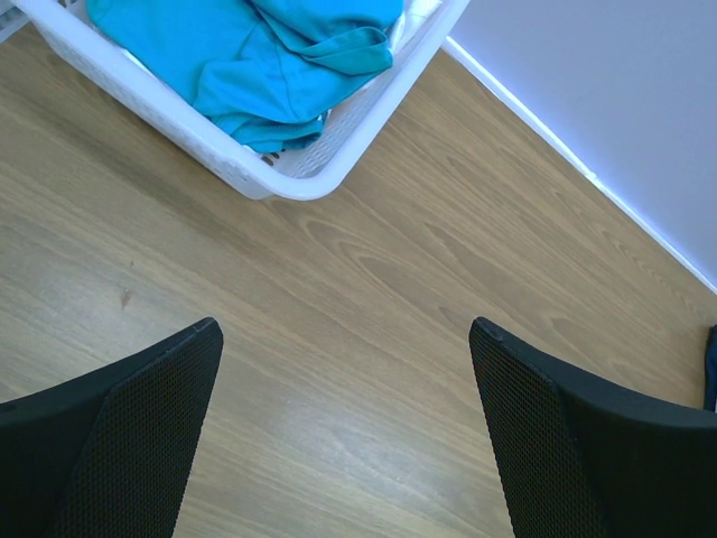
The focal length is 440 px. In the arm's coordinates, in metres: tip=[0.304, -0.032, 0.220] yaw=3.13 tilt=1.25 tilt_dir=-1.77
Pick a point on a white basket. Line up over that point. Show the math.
White basket: pixel (240, 165)
Going straight down, the gripper lands at: (223, 379)
Offset right in the picture: about -0.021 m, ignoring height (the point only appears right of the landing spot because of the viewpoint)
Offset up in the picture: about 0.115 m
Picture right, in the arm's axes = (cos(yaw), sin(yaw)) = (cos(3.13), sin(3.13)) = (-1.000, 0.012)
Picture up, in the arm's axes = (-sin(yaw), cos(yaw)) = (-0.012, -1.000)
Move = offset right * picture right + offset up * picture up = -0.021 * (-1.000, 0.012) + 0.115 * (-0.012, -1.000) = (0.020, -0.115) m
Target = tip + move = (0.304, -0.032) + (0.020, -0.115) = (0.324, -0.147) m
Distance to move = sqrt(0.020^2 + (-0.115)^2) = 0.117 m
Lined up to begin with (within 0.02 m)? 0.117 >= 0.02, so no
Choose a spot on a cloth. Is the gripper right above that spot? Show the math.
Cloth: pixel (262, 66)
Going straight down, the gripper lands at: (223, 379)
Offset right in the picture: about -0.004 m
Offset up in the picture: about 0.235 m
Picture right, in the arm's axes = (cos(yaw), sin(yaw)) = (cos(3.13), sin(3.13)) = (-1.000, 0.012)
Picture up, in the arm's axes = (-sin(yaw), cos(yaw)) = (-0.012, -1.000)
Move = offset right * picture right + offset up * picture up = -0.004 * (-1.000, 0.012) + 0.235 * (-0.012, -1.000) = (0.001, -0.235) m
Target = tip + move = (0.304, -0.032) + (0.001, -0.235) = (0.305, -0.267) m
Distance to move = sqrt(0.001^2 + (-0.235)^2) = 0.235 m
Lined up (within 0.02 m)? 0.235 >= 0.02, so no
